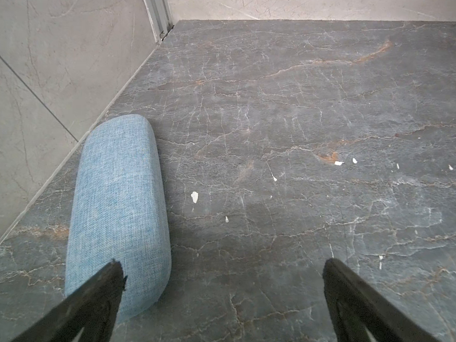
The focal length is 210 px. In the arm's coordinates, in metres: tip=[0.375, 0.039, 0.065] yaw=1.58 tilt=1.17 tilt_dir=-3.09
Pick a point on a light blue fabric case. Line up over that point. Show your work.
Light blue fabric case: at (120, 223)
Going straight down, the gripper lands at: (230, 294)
Gap right in the image: about -0.070 m
Gap up in the image: about 0.035 m
Image right, in the arm's axes = (cos(yaw), sin(yaw)) = (cos(1.58), sin(1.58)) = (-0.009, 1.000)
Image up, in the arm's axes = (-sin(yaw), cos(yaw)) = (-1.000, -0.009)
Move = gap right * image right + gap up * image up = -0.070 * (-0.009, 1.000) + 0.035 * (-1.000, -0.009) = (-0.034, -0.070) m
Goal = tip + move = (0.375, 0.039) + (-0.034, -0.070) = (0.341, -0.031) m
Length of the move = sqrt((-0.034)^2 + (-0.070)^2) = 0.078 m
Lined up before the move (within 0.02 m)? 0.078 >= 0.02, so no
